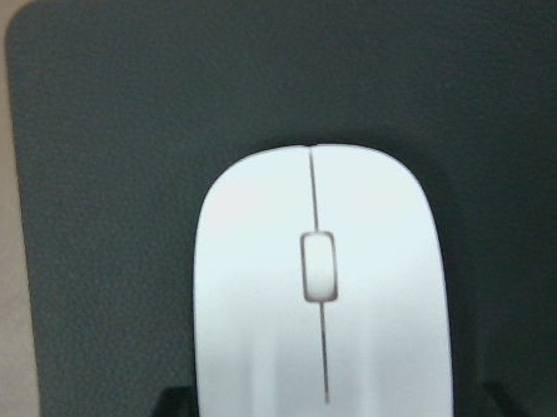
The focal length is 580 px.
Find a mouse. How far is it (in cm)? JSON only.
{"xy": [324, 378], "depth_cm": 13.4}
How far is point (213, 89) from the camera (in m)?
0.145
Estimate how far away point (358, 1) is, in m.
0.143
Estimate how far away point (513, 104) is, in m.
0.147
